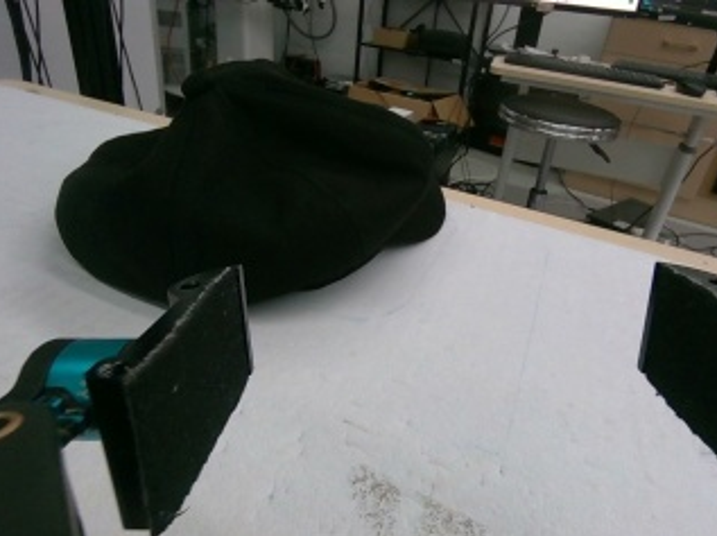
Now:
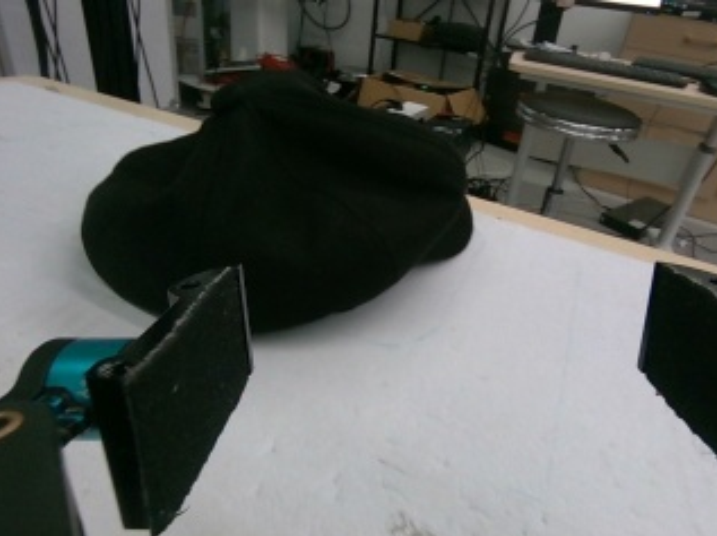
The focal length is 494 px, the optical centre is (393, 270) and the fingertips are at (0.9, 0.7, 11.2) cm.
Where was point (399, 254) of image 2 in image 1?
[366, 230]
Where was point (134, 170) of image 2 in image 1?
[107, 157]
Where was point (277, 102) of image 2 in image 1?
[247, 87]
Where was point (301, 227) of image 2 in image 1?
[269, 203]
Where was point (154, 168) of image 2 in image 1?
[127, 154]
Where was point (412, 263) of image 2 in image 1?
[382, 242]
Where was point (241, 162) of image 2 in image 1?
[210, 142]
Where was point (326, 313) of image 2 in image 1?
[297, 290]
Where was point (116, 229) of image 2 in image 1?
[89, 212]
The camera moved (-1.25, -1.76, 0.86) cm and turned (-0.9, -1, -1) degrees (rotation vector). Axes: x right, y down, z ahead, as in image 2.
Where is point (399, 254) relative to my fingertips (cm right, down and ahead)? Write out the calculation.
In image 1: (366, 230)
Lens distortion: small
Without the rotation = (366, 230) rotated by (0.9, 1, 1) degrees = (375, 222)
Parallax in y = 222 - 254 = -32 px
Pixels from centre = 222 - 270 = -48 px
Depth = (focal length * move down - pixels from centre * move ahead) / parallax = (494 * (-1.76) - (-48) * 0.86) / (-32) = (-869.44 - (-41.28)) / (-32) = -828.16 / (-32) = 25.9 cm
Right of the camera = (x - centre x) * depth / focal length = (399 - 393) * 25.9 / 494 = 0.3 cm
Down from the camera = (y - centre y) * depth / focal length = (254 - 270) * 25.9 / 494 = -0.8 cm
From the fingertips = (right, down, depth) - fingertips = (0.3, -0.8, 25.9) - (0.9, 0.7, 11.2) = (-0.6, -1.5, 14.7) cm
Between the fingers? no
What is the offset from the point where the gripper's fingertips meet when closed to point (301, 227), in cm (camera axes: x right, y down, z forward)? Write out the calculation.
In image 1: (269, 203)
Lens distortion: small
Without the rotation = (269, 203) rotated by (0.9, 1, 1) degrees = (279, 193)
Parallax in y = 193 - 227 = -34 px
Pixels from centre = 193 - 270 = -77 px
Depth = (focal length * move down - pixels from centre * move ahead) / parallax = (494 * (-1.76) - (-77) * 0.86) / (-34) = (-869.44 - (-66.22)) / (-34) = -803.22 / (-34) = 23.6 cm
Right of the camera = (x - centre x) * depth / focal length = (301 - 393) * 23.6 / 494 = -4.4 cm
Down from the camera = (y - centre y) * depth / focal length = (227 - 270) * 23.6 / 494 = -2.1 cm
From the fingertips = (right, down, depth) - fingertips = (-4.4, -2.1, 23.6) - (0.9, 0.7, 11.2) = (-5.3, -2.8, 12.4) cm
Between the fingers? no
